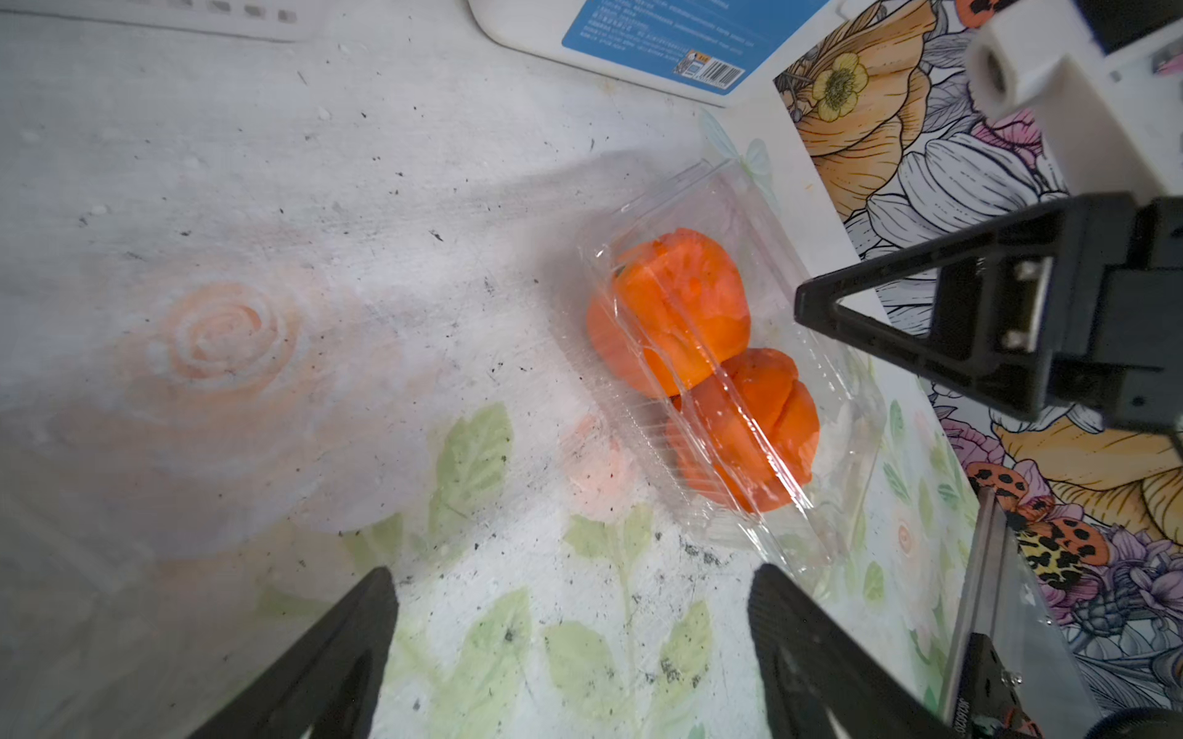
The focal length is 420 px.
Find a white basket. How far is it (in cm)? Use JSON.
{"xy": [277, 29], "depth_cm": 16.7}
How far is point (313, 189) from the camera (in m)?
0.16
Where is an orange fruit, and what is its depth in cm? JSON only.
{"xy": [675, 283], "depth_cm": 18.9}
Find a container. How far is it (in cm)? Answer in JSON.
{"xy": [700, 437], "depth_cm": 18.9}
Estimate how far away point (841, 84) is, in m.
0.49
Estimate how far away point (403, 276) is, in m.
0.17
